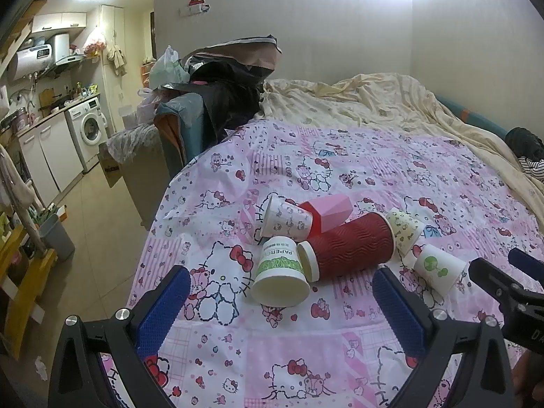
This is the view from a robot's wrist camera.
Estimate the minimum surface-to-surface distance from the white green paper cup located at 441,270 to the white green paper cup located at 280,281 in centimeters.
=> 18.0
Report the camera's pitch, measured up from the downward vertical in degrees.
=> 51
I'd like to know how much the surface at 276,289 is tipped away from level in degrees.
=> 76
